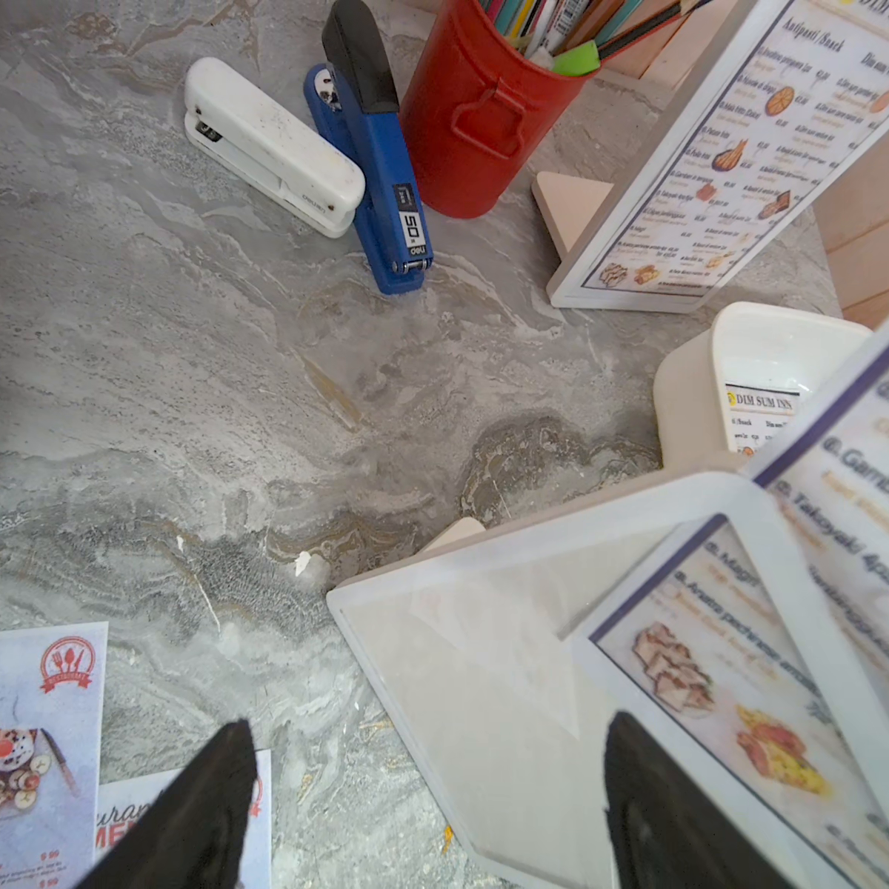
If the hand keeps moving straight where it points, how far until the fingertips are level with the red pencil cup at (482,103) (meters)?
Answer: 0.257 meters
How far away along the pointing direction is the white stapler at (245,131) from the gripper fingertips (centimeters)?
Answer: 25.1 centimeters
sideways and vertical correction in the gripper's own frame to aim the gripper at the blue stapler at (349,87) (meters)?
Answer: 0.046 meters to the left; 0.135 meters up
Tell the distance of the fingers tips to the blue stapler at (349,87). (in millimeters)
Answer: 320 millimeters
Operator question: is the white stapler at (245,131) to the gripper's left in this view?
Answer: yes
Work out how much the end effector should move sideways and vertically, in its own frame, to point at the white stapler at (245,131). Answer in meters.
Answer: 0.098 meters to the left; 0.112 meters up
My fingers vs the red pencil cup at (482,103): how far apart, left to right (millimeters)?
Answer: 29 millimeters to the right
